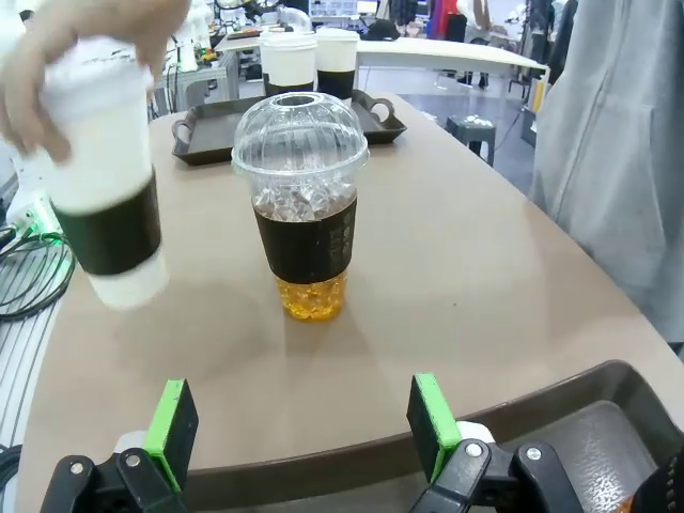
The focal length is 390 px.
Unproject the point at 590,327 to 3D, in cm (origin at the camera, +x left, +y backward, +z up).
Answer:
(-23.6, -31.2, -5.8)

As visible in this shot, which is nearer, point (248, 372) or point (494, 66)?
point (248, 372)

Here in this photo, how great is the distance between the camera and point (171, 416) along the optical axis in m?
0.097

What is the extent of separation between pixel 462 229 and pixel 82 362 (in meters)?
0.419

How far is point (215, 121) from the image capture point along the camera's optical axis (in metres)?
0.734

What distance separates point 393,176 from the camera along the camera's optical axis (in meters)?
0.534

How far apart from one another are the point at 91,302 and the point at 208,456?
8.57 inches

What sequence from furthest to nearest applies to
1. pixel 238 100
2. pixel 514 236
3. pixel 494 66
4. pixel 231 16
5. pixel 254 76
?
pixel 254 76
pixel 231 16
pixel 494 66
pixel 238 100
pixel 514 236

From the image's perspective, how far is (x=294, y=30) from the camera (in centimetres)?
202.4

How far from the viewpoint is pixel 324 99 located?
233 mm

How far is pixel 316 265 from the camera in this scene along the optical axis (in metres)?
0.273

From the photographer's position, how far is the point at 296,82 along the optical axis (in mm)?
576

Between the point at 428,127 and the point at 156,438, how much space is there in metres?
0.723

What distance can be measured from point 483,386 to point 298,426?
0.140 m

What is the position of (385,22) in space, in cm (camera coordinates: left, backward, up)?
(-23.4, -181.2, 132.6)

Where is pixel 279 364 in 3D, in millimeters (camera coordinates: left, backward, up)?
(49, -290, -76)

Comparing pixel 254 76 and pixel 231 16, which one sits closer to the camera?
pixel 231 16

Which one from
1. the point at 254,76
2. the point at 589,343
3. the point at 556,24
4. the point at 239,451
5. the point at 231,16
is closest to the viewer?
the point at 239,451

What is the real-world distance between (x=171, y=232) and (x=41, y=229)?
46.2 cm

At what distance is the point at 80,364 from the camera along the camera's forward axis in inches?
10.87

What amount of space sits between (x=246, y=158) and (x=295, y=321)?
15.1cm

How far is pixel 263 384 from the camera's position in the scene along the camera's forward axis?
275 mm

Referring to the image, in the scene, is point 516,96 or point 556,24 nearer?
point 556,24
